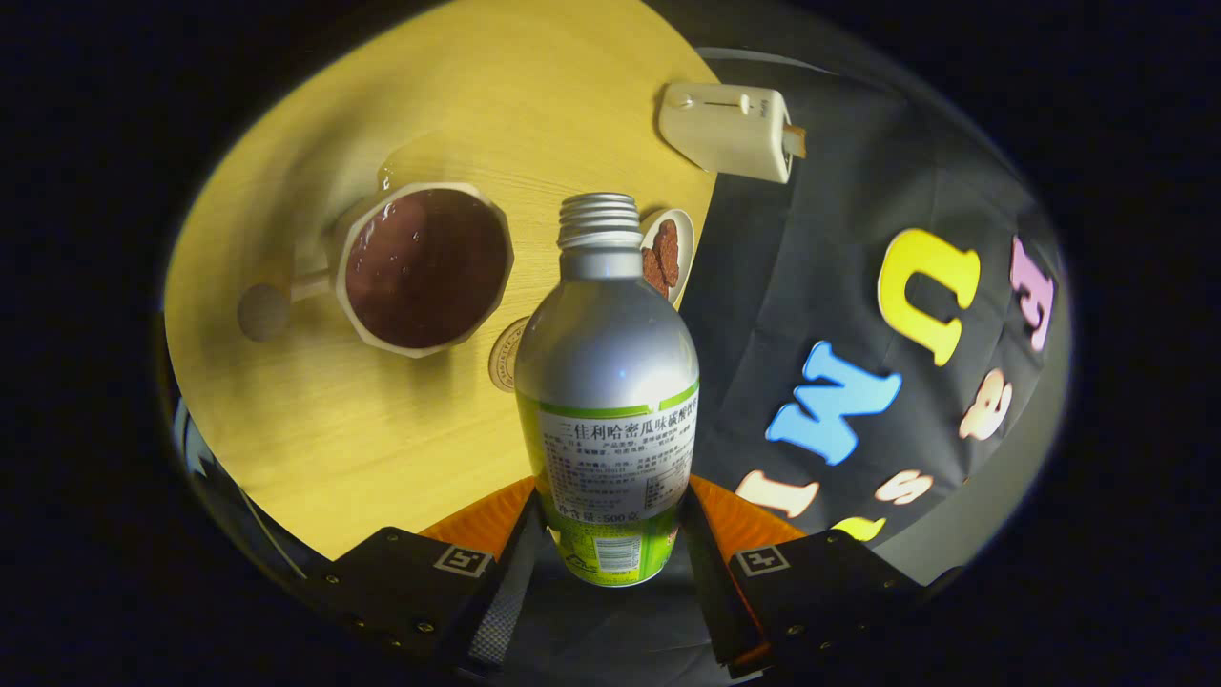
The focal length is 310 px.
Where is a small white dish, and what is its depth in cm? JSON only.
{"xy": [686, 239], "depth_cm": 51.6}
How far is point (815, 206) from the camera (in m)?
0.54
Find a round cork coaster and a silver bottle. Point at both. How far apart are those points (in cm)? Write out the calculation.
Round cork coaster: pixel (506, 355), depth: about 32.7 cm
Silver bottle: pixel (610, 382), depth: about 8.1 cm
Difference across the image: about 12.2 cm
Depth difference = 32.7 - 8.1 = 24.6 cm
Straight-line distance = sqrt(difference across the image^2 + depth difference^2) = sqrt(12.2^2 + 24.6^2) = 27.5 cm
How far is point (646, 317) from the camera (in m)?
0.09
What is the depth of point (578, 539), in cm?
10.5
